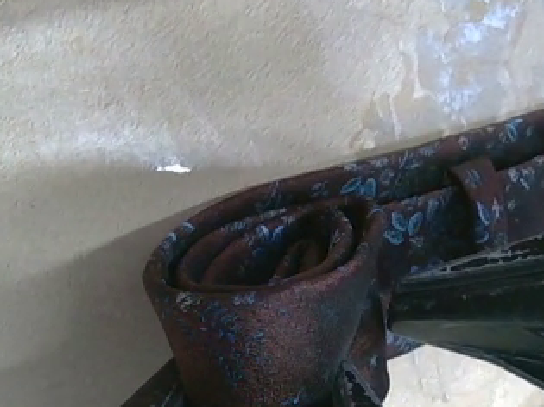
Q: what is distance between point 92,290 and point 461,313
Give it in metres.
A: around 0.084 m
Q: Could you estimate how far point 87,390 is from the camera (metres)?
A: around 0.157 m
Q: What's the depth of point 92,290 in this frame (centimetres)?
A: around 15.3 cm
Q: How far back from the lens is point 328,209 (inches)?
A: around 6.2 in
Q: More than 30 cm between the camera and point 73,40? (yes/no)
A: no
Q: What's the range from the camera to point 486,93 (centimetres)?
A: around 20.8 cm
